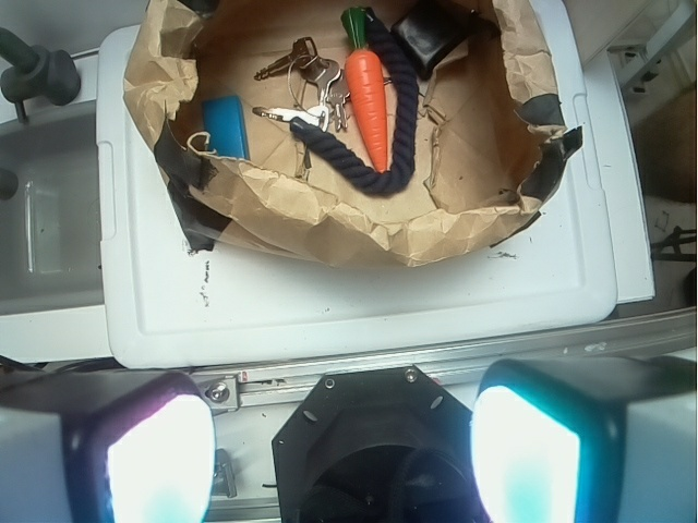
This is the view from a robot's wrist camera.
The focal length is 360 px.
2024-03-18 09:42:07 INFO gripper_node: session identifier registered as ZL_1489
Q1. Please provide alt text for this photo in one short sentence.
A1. An open brown paper bag on a white surface holds a carrot, keys, a dark rope, a blue block and a black item.

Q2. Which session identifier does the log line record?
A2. ZL_1489

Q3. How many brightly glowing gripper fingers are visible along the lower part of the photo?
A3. Two glowing fingers

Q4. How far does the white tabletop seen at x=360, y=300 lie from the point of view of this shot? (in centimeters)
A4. 28.6 centimeters

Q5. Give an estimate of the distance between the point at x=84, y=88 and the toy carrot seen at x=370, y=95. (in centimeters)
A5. 25.2 centimeters

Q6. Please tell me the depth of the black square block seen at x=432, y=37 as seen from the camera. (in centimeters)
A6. 26.7 centimeters

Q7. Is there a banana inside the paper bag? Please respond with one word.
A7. No

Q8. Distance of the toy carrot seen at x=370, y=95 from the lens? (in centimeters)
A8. 26.8 centimeters

